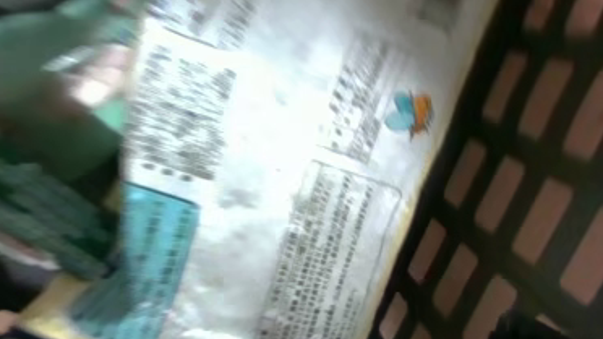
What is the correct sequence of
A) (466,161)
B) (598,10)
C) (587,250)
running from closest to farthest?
(587,250)
(598,10)
(466,161)

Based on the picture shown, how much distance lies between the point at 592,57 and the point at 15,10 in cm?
20.9

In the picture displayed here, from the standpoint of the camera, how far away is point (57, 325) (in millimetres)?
175

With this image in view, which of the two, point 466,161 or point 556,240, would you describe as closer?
point 556,240

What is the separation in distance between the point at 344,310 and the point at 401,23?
100mm

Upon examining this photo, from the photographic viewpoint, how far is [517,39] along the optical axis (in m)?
0.212

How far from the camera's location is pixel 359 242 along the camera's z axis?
0.617 ft

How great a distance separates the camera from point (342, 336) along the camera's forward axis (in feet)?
0.627

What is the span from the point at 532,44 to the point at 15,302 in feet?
0.782

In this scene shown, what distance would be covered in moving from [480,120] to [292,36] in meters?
0.090

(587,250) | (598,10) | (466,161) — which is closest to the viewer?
(587,250)

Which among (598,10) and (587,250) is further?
(598,10)

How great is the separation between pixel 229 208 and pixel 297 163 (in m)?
0.027

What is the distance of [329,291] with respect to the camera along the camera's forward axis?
18.7 centimetres

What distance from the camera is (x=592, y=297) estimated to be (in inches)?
6.07

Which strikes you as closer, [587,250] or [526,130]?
[587,250]

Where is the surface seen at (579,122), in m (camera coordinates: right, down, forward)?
(0.085, -0.015, 0.175)

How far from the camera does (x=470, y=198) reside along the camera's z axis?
0.211 metres

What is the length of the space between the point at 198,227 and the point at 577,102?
126 millimetres

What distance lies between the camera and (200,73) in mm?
165

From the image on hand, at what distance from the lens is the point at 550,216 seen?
6.89 inches

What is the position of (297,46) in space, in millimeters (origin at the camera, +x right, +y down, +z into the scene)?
(-2, -40, 172)

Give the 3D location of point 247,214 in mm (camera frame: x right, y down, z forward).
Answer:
(-18, 15, 174)
